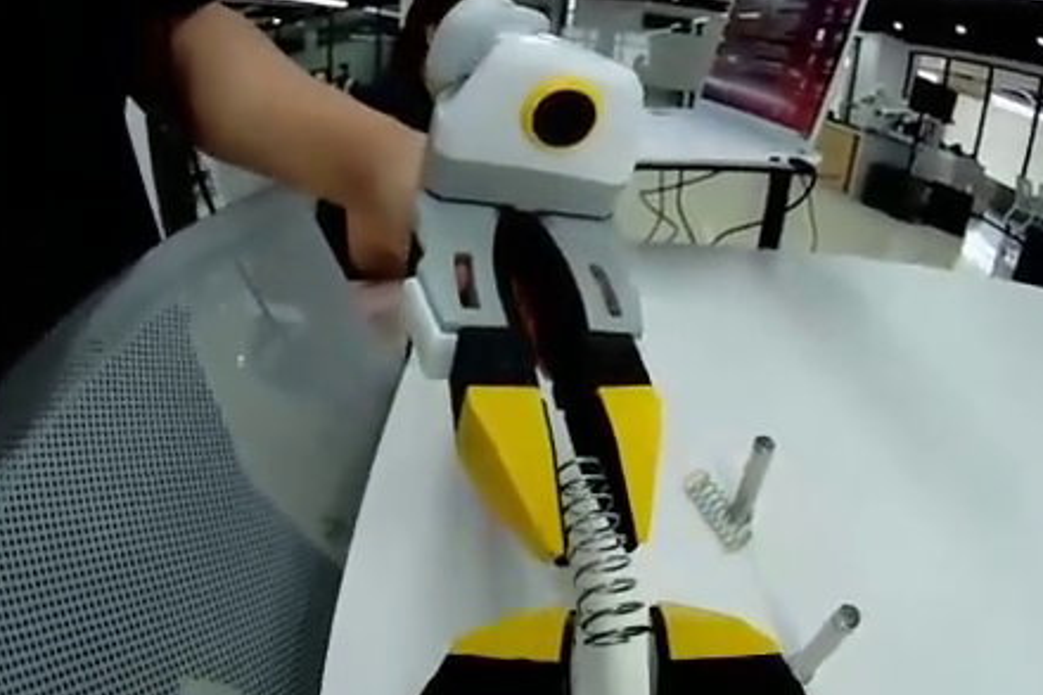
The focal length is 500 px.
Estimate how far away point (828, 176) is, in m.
4.25
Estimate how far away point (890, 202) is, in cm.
398.6
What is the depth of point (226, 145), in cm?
22.5
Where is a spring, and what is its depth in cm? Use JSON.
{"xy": [610, 622], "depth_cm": 11.2}
